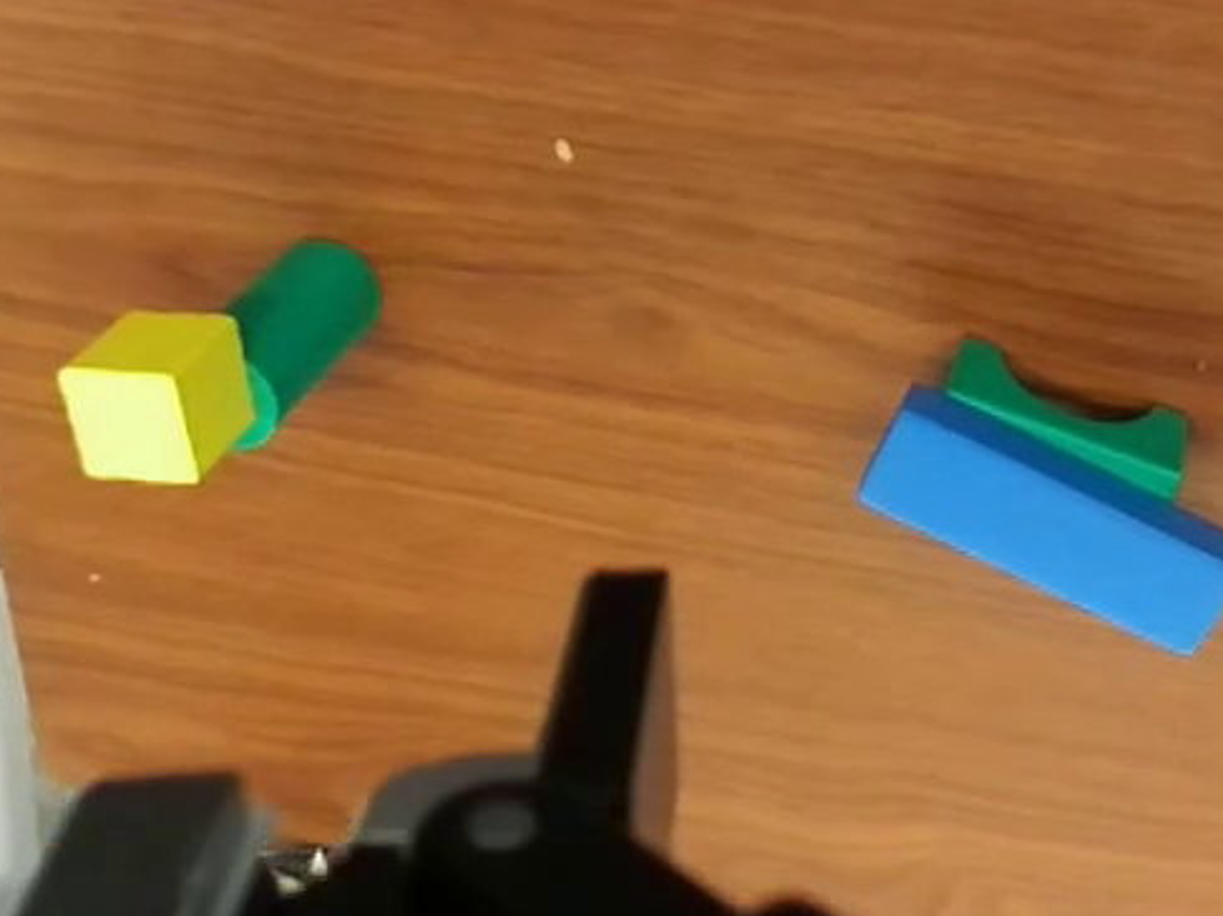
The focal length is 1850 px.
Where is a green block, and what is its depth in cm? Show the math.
Position in the image: (1073, 426)
Endpoints: (957, 354), (1183, 463)
Size in pixels = √((1183 - 957)² + (463 - 354)²) = 251 px
Physical size ≈ 6.2 cm
Distance from the camera = focal length × physical size / size in pixels = 1850 × 6.2 / 251 = 45.7 cm
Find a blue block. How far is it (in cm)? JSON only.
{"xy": [1055, 522], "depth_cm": 43.1}
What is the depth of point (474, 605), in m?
0.55
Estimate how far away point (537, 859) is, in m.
0.11
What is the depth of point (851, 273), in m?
0.47
